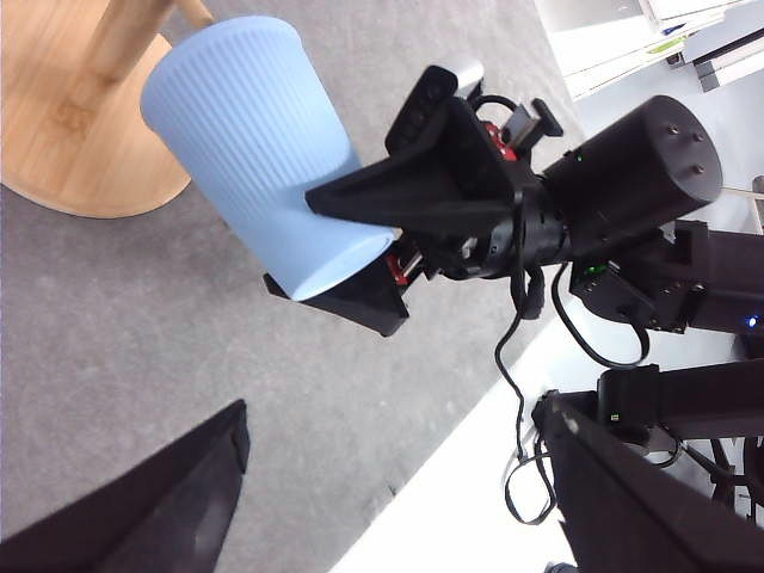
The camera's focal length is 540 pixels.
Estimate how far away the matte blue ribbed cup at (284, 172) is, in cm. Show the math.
True size ≈ 10.9 cm
Edges: (193, 36), (352, 273)
Apparent size = √((352 - 193)² + (273 - 36)²) = 285 px
Depth = focal length × true size / apparent size = 540 × 10.9 / 285 = 20.7 cm
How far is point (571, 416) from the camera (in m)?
0.12
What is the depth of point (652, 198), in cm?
24.6
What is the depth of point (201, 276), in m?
0.38
